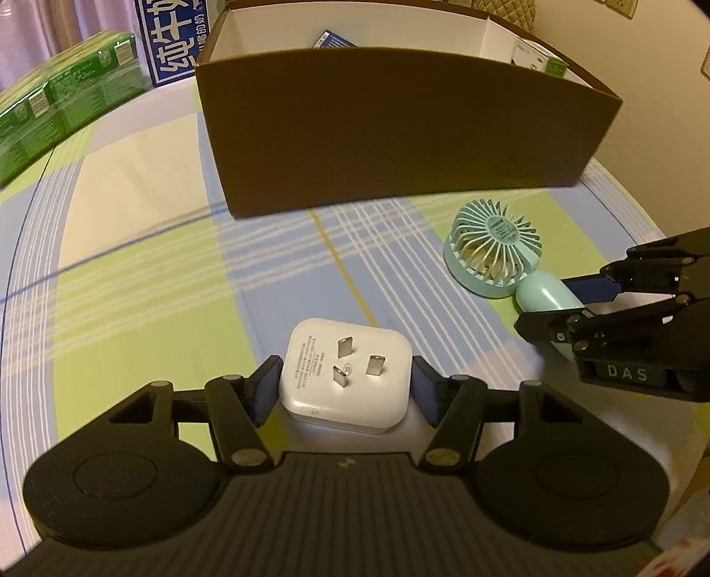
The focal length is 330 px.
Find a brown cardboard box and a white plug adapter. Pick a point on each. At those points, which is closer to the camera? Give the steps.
Brown cardboard box: pixel (306, 127), depth ≈ 17.8 cm
White plug adapter: pixel (346, 375), depth ≈ 13.3 cm
Comparison: 13.3 < 17.8
Closer to the camera: white plug adapter
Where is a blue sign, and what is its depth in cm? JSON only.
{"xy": [173, 26], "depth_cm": 29.1}
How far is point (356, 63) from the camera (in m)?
0.148
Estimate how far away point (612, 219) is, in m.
0.264
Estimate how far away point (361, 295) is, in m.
0.201
